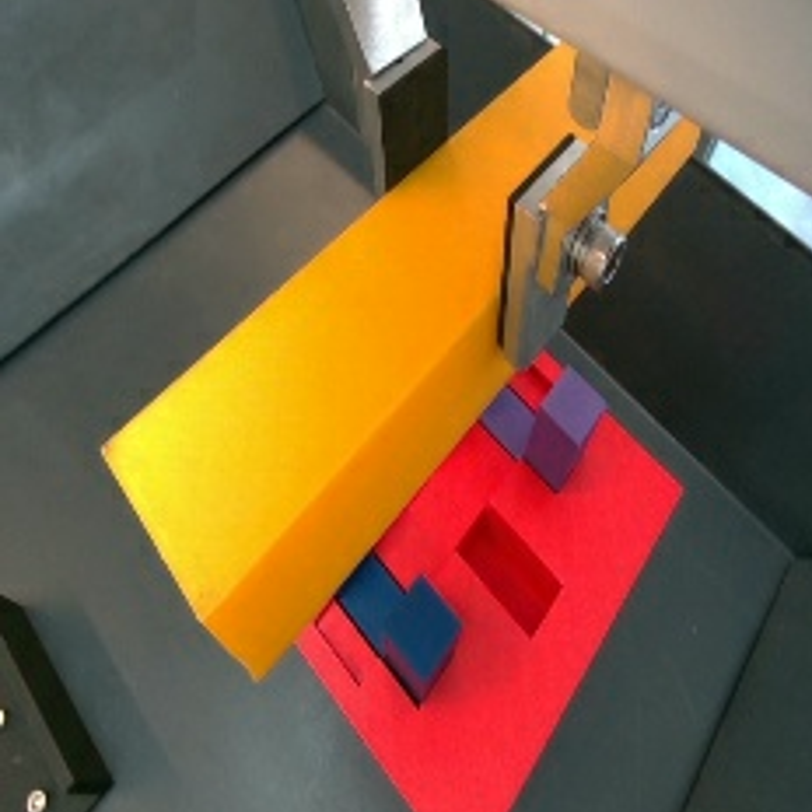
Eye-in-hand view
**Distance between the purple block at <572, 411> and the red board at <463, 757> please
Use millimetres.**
~161 mm

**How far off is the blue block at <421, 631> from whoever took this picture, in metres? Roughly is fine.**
~0.28 m

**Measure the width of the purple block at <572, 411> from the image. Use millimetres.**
~32 mm

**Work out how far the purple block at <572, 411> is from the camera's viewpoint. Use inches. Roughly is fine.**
~13 in

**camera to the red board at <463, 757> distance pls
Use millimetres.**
~303 mm

